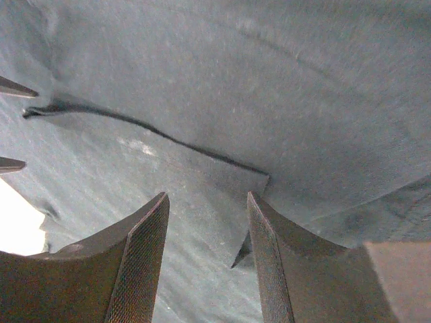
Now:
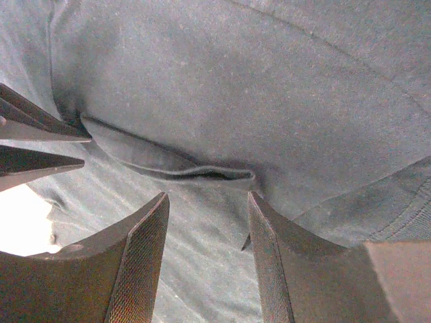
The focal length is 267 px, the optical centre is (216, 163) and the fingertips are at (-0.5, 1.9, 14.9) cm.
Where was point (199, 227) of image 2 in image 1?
[190, 241]
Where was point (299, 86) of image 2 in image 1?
[287, 106]
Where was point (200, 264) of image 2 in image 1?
[191, 277]
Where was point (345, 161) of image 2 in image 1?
[335, 181]
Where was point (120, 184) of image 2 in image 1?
[111, 196]
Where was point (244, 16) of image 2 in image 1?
[230, 37]
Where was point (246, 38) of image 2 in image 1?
[233, 57]
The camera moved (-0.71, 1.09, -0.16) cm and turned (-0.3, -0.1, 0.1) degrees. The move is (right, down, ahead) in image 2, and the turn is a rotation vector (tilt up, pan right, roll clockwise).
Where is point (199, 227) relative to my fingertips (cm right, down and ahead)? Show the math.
Match in image 1: (190, 241)
Lens distortion: small
Without the rotation = (190, 241) rotated by (0.3, 0.1, -0.1) degrees = (191, 240)
Shift in y = 240 - 227 = 13 px
Pixels from centre = 240 - 163 = 77 px
Depth = (focal length × move down - pixels from centre × move ahead) / shift = (267 × 1.09 - 77 × (-0.16)) / 13 = (291.03 - (-12.32)) / 13 = 303.35 / 13 = 23.3 cm
Right of the camera = (x - centre x) × depth / focal length = (199 - 216) × 23.3 / 267 = -1.5 cm
Down from the camera = (y - centre y) × depth / focal length = (227 - 163) × 23.3 / 267 = 5.6 cm
From the fingertips = (right, down, depth) - fingertips = (-1.5, 5.6, 23.3) - (-0.5, 1.9, 14.9) = (-1.0, 3.7, 8.4) cm
Is that point where the fingertips would close? no
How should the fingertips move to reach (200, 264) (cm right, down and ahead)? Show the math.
Match in image 1: (191, 277)
Lens distortion: small, but there's too little parallax to triangulate reliably
Depth ≈ 25.1 cm
Right of the camera = (x - centre x) × depth / focal length = (200 - 216) × 25.1 / 267 = -1.5 cm
Down from the camera = (y - centre y) × depth / focal length = (264 - 163) × 25.1 / 267 = 9.5 cm
From the fingertips = (right, down, depth) - fingertips = (-1.5, 9.5, 25.1) - (-0.5, 1.9, 14.9) = (-1.0, 7.6, 10.2) cm
Is that point where the fingertips would close? no
